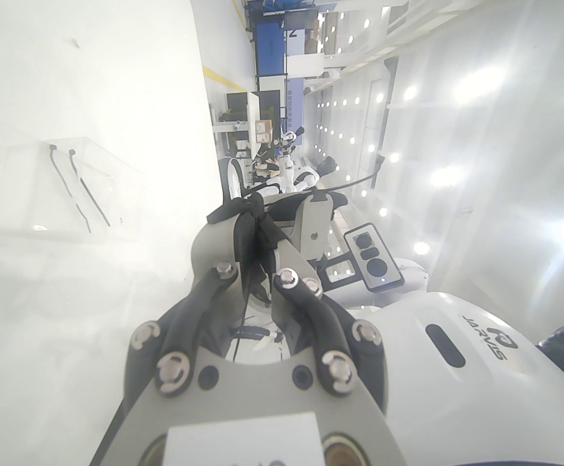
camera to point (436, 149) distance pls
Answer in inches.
Depth: 176.0 inches.
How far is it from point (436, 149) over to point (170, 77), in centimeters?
Estimated: 532.0 centimeters.
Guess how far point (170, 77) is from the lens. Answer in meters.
That's 0.417 meters.
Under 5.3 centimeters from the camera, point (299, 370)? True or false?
false
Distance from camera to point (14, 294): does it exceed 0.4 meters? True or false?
false
